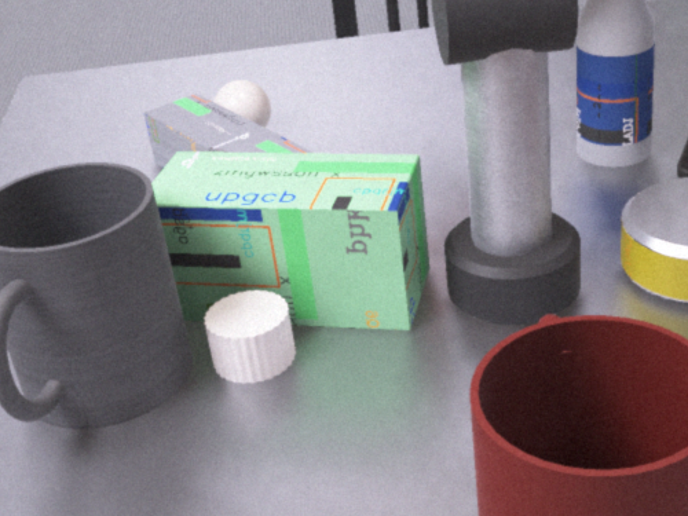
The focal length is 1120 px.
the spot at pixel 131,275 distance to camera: 0.521 meters
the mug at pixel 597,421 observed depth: 0.445 meters
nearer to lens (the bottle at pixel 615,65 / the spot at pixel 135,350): the spot at pixel 135,350
